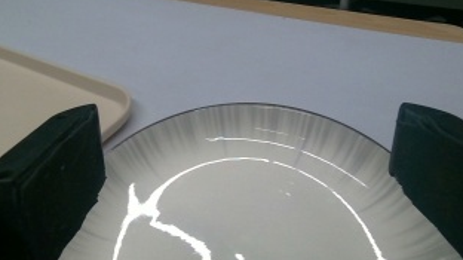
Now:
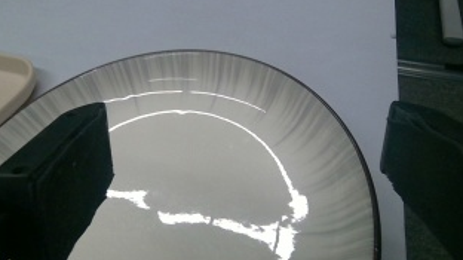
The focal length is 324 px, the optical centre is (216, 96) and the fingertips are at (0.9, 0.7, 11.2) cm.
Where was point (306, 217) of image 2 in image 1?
out of view
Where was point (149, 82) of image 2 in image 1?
[238, 129]
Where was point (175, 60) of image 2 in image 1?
[267, 113]
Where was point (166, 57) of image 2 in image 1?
[259, 109]
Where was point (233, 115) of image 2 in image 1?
[318, 173]
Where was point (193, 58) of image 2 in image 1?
[284, 114]
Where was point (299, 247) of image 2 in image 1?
out of view
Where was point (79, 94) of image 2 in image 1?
[176, 130]
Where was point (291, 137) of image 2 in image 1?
[379, 205]
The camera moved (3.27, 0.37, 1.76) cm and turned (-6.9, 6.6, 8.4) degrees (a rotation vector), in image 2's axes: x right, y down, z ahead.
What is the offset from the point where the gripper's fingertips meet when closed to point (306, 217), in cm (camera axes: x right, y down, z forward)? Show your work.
In image 1: out of view, so can't triangulate
Depth by eye ≈ 14.0 cm
Right of the camera = (x − centre x) × depth ÷ focal length = (306 − 216) × 14.0 ÷ 324 = 3.9 cm
Down from the camera = (y − centre y) × depth ÷ focal length = (217 − 96) × 14.0 ÷ 324 = 5.2 cm
From the fingertips = (right, down, depth) − fingertips = (3.9, 5.2, 14.0) − (0.9, 0.7, 11.2) = (3.0, 4.5, 2.8) cm
Between the fingers? no
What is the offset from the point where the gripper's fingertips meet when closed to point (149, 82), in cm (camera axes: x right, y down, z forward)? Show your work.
In image 1: (238, 129)
Lens distortion: small
With the camera's turn undone = (238, 129) rotated by (6.9, -6.6, -8.4) degrees = (202, 89)
Disparity in x = 202 − 149 = 53 px
Pixels from centre = 202 − 216 = -14 px
Depth = (focal length × move right − pixels from centre × move ahead) ÷ disparity = (324 × 3.27 − (-14) × 1.76) ÷ 53 = (1059.48 − (-24.64)) ÷ 53 = 1084.12 ÷ 53 = 20.5 cm
Right of the camera = (x − centre x) × depth ÷ focal length = (149 − 216) × 20.5 ÷ 324 = -4.2 cm
Down from the camera = (y − centre y) × depth ÷ focal length = (82 − 96) × 20.5 ÷ 324 = -0.9 cm
From the fingertips = (right, down, depth) − fingertips = (-4.2, -0.9, 20.5) − (0.9, 0.7, 11.2) = (-5.1, -1.6, 9.3) cm
Between the fingers? no
